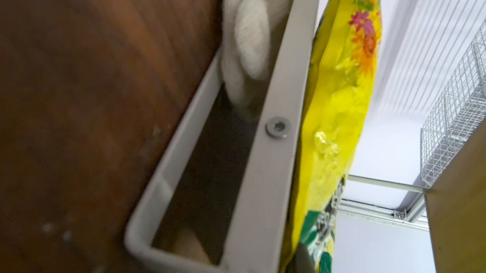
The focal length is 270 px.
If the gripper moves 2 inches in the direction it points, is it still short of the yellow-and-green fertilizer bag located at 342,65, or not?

no

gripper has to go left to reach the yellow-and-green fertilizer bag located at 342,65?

no

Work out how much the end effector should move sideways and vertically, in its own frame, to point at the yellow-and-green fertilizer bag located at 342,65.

right: 1.2 inches, then up: 2.2 inches

